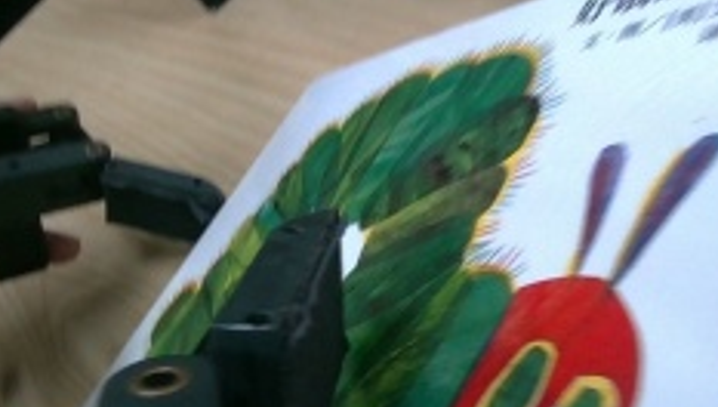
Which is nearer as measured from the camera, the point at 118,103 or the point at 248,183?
the point at 248,183

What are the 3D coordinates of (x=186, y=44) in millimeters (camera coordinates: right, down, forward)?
(-84, -78, 342)

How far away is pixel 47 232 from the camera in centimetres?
24.5

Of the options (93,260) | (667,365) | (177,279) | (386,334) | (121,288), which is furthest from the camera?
(93,260)

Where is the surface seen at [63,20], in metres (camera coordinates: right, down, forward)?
(-0.191, -0.120, 0.462)

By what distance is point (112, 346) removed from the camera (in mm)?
238

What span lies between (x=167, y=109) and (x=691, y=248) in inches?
10.42

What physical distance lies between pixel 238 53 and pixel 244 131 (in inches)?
2.23

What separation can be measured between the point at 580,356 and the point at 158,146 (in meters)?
0.24

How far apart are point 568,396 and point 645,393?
0.039 ft

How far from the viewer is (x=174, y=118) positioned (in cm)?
30.3

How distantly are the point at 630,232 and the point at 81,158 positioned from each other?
0.19 m

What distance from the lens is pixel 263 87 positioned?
10.99 inches

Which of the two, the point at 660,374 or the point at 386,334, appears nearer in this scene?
the point at 660,374

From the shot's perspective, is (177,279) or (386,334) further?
(177,279)

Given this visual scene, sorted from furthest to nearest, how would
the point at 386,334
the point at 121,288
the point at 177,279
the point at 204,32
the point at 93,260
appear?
the point at 204,32 > the point at 93,260 > the point at 121,288 > the point at 177,279 > the point at 386,334

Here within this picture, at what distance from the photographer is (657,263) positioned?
0.273 ft

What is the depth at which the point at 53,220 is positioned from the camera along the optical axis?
31.2cm

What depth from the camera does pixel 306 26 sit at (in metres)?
0.29

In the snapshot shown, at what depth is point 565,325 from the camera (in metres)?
0.08

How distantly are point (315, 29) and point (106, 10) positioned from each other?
202 mm

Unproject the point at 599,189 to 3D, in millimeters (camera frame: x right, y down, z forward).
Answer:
(33, -2, 88)

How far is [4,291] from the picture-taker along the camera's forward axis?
30.0cm
